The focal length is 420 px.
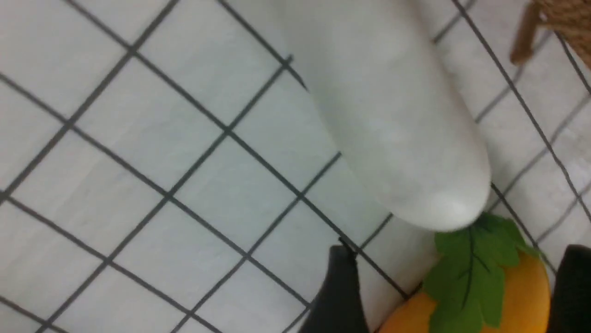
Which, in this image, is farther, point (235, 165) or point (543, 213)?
point (543, 213)

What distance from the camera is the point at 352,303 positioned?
3.26 inches

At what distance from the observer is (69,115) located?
6.32 inches

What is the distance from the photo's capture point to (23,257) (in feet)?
0.559

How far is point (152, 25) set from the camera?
160 millimetres

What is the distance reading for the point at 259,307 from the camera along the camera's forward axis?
212mm

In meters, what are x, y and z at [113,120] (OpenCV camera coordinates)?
(-0.073, -0.020, 0.166)

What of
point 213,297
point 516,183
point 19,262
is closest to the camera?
point 19,262

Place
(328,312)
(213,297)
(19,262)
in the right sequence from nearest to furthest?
(328,312)
(19,262)
(213,297)

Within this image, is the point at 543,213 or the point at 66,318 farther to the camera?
the point at 543,213

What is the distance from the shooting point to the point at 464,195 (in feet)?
0.585

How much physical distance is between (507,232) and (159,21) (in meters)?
0.198

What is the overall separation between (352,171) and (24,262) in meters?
0.145

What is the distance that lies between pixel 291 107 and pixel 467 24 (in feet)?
0.313

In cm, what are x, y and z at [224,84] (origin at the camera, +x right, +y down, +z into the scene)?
(-3.1, -3.6, 17.5)

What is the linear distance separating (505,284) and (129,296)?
177 millimetres

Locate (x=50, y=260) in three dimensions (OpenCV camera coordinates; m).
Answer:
(-0.103, 0.037, 0.174)

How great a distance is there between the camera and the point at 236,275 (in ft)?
0.664

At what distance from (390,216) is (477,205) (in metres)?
0.050

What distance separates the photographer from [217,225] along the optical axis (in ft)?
0.629

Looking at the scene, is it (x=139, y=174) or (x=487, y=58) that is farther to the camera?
(x=487, y=58)

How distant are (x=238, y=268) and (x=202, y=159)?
57 mm

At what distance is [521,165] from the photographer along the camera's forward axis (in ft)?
0.776
